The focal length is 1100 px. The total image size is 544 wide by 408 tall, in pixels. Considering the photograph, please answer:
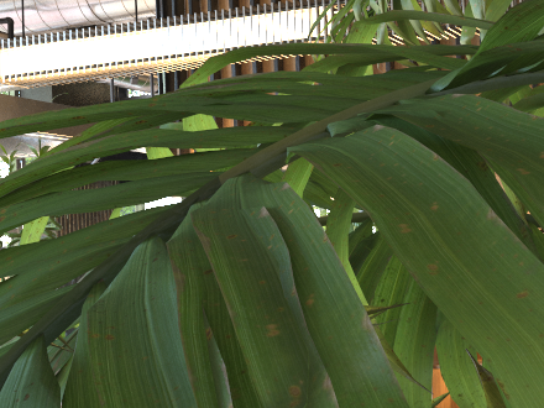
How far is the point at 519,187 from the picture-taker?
461 mm

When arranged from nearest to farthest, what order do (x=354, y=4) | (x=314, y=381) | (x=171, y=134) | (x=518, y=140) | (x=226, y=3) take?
1. (x=314, y=381)
2. (x=518, y=140)
3. (x=171, y=134)
4. (x=354, y=4)
5. (x=226, y=3)

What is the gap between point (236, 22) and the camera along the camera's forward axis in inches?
140

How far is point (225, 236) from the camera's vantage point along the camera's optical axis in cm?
39

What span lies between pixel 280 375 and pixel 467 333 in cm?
5

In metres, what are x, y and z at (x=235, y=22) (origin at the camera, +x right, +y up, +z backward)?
(-0.11, 0.58, -3.57)

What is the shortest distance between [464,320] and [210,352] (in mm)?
75

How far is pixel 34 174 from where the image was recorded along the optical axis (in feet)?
1.85

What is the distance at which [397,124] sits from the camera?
47 centimetres

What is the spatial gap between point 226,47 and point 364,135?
10.4 ft

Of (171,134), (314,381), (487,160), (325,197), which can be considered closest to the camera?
(314,381)

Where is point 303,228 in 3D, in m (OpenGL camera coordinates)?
(0.01, -0.01, -0.37)

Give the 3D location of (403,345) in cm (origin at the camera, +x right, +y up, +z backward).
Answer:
(12, -13, -101)

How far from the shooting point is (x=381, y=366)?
0.99 feet

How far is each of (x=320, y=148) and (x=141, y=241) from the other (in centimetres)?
8

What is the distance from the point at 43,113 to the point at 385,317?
1.89ft

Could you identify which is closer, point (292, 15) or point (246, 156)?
point (246, 156)

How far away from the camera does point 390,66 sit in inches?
174

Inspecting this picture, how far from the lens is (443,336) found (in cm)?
102

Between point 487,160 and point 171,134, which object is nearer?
point 487,160

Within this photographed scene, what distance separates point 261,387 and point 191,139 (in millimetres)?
262

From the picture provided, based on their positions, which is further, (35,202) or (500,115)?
(35,202)

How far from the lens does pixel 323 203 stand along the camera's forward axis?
4.01 ft
